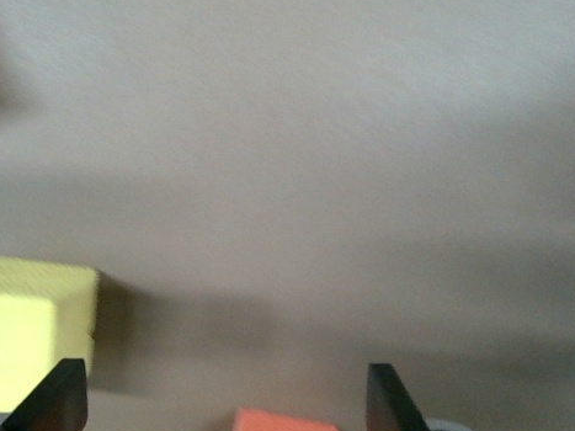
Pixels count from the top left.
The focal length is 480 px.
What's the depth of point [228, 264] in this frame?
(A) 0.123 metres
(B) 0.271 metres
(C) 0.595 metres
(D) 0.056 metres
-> B
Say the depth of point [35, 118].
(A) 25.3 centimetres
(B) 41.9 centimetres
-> A
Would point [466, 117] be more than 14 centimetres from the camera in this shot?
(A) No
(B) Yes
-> B
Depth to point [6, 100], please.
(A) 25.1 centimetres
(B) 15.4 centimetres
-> A
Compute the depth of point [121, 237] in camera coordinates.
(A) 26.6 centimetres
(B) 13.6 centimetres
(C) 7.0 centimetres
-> A
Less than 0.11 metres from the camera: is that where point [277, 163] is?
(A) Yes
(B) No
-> B
